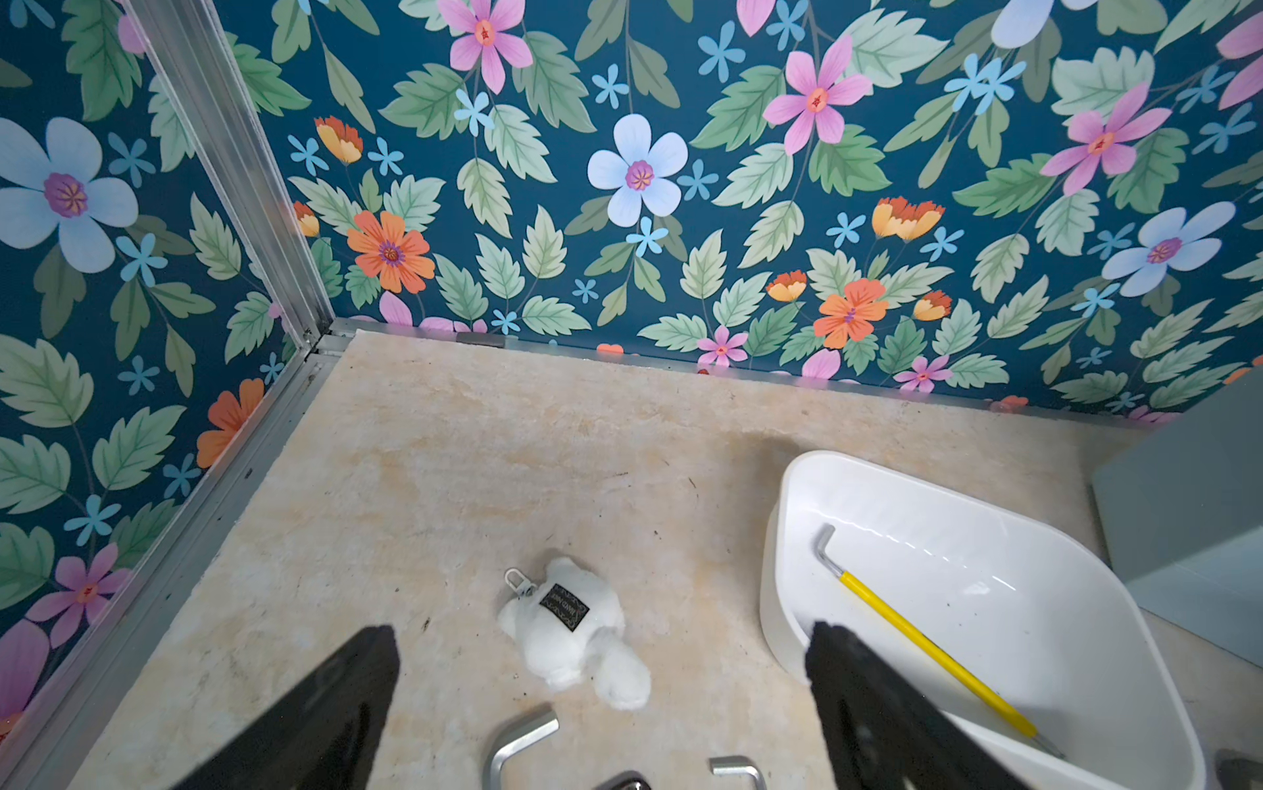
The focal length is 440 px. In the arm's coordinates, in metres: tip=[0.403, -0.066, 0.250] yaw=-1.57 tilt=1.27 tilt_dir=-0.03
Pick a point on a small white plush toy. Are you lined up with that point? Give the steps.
Small white plush toy: pixel (563, 621)
Spot straight below the gripper: below the picture
Offset right in the picture ≈ -0.009 m
Offset up in the picture ≈ 0.074 m
Picture right, in the arm's axes = (cos(yaw), sin(yaw)) = (cos(-1.57), sin(-1.57)) = (0.001, -1.000)
Picture up, in the arm's axes = (-sin(yaw), cos(yaw)) = (1.000, 0.001)
Move = offset right × picture right + offset up × picture up = -0.009 × (0.001, -1.000) + 0.074 × (1.000, 0.001) = (0.074, 0.009) m
New position = tip + move = (0.403, -0.066) + (0.074, 0.009) = (0.477, -0.057) m
Distance to move = √(0.074² + 0.009²) = 0.075 m
Lined up (within 0.02 m)? 0.075 ≥ 0.02, so no
